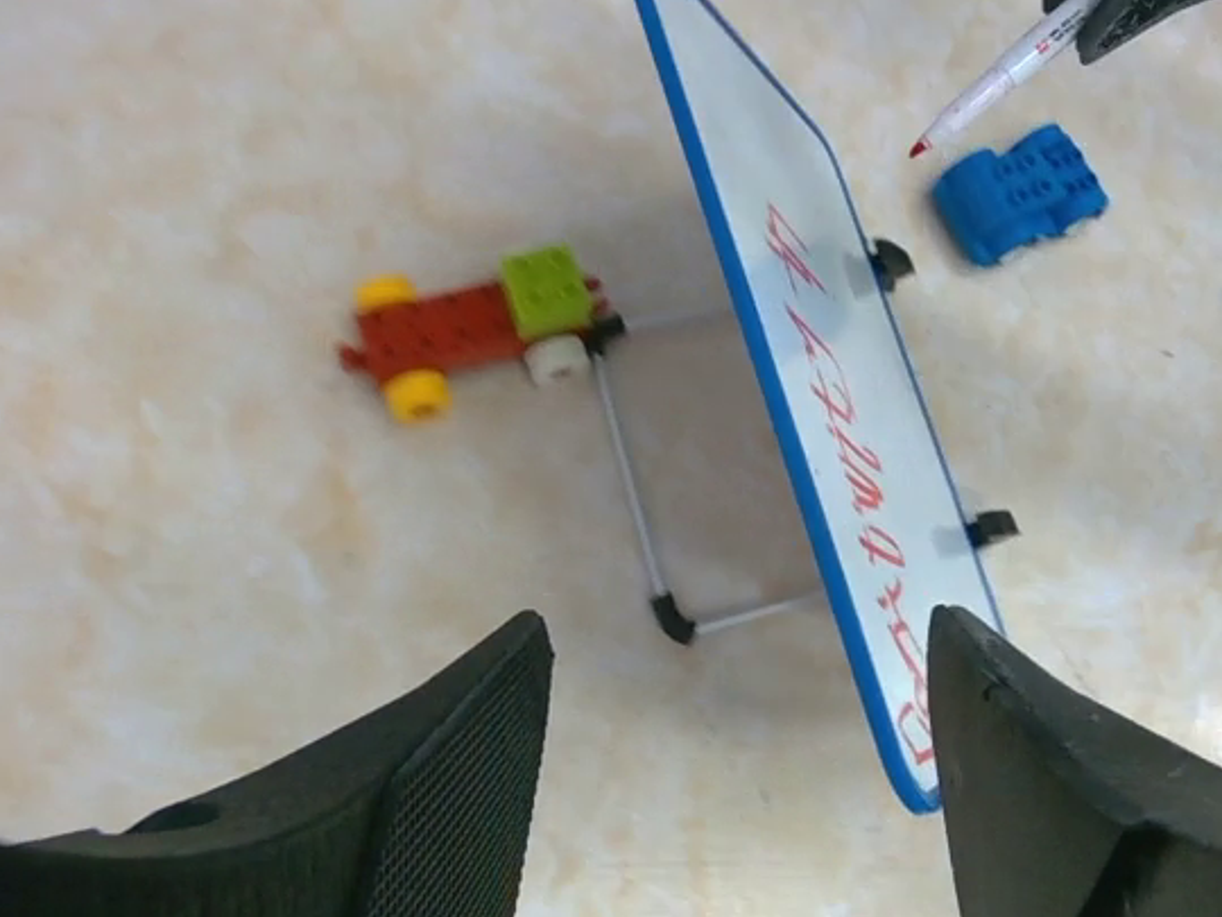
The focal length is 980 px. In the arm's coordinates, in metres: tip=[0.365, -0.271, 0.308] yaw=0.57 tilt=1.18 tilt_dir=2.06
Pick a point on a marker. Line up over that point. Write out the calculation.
Marker: pixel (1053, 35)
Spot straight below the gripper: (605, 747)
Error right in the picture ≈ 0.098 m
Error up in the picture ≈ 0.179 m
Picture right, in the arm's axes = (cos(yaw), sin(yaw)) = (cos(0.57), sin(0.57)) = (0.842, 0.540)
Picture up, in the arm's axes = (-sin(yaw), cos(yaw)) = (-0.540, 0.842)
Move = error right × picture right + error up × picture up = 0.098 × (0.842, 0.540) + 0.179 × (-0.540, 0.842) = (-0.014, 0.204) m
Goal = tip + move = (0.365, -0.271) + (-0.014, 0.204) = (0.351, -0.067) m
Length of the move = √((-0.014)² + 0.204²) = 0.204 m
Lined up before moving (within 0.02 m)? 0.204 ≥ 0.02, so no
